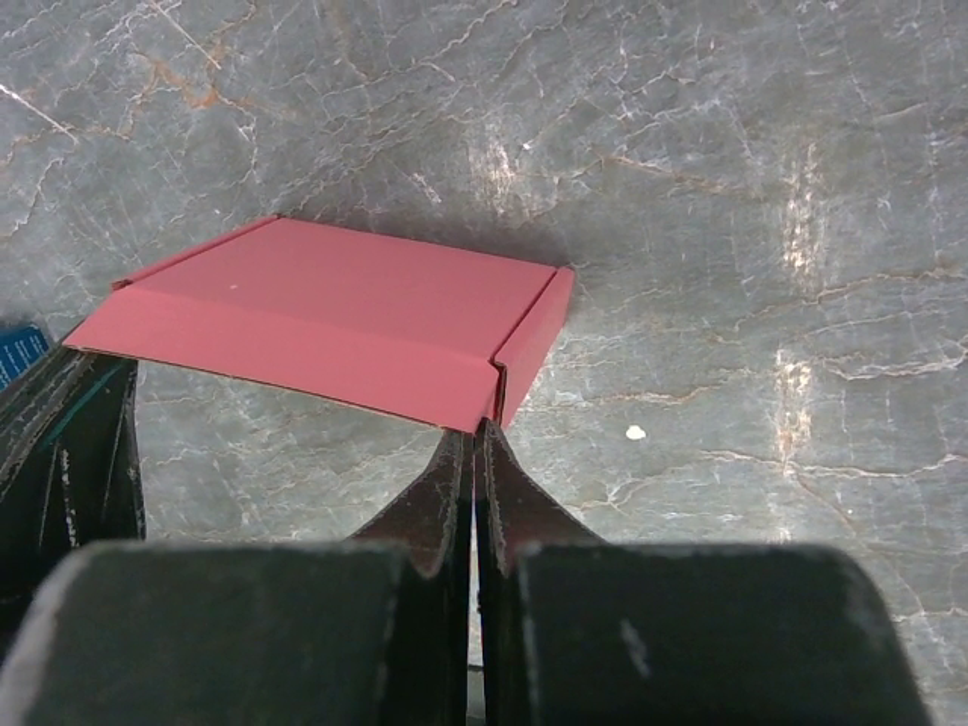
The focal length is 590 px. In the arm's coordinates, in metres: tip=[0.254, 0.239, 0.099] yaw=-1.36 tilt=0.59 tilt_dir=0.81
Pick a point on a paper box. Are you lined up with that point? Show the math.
Paper box: pixel (421, 331)
Going straight down, the gripper lands at: (507, 388)
Gap right in the image ≈ -0.022 m
Gap up in the image ≈ 0.019 m
Image right, in the arm's axes = (cos(yaw), sin(yaw)) = (cos(-1.36), sin(-1.36)) = (0.209, -0.978)
Image up, in the arm's axes = (-sin(yaw), cos(yaw)) = (0.978, 0.209)
Move = gap right · image right + gap up · image up = -0.022 · (0.209, -0.978) + 0.019 · (0.978, 0.209) = (0.014, 0.025) m
Target = tip + move = (0.254, 0.239) + (0.014, 0.025) = (0.268, 0.264) m
Distance to move = √(0.014² + 0.025²) = 0.029 m
Lined up (within 0.02 m)? 0.029 ≥ 0.02, so no
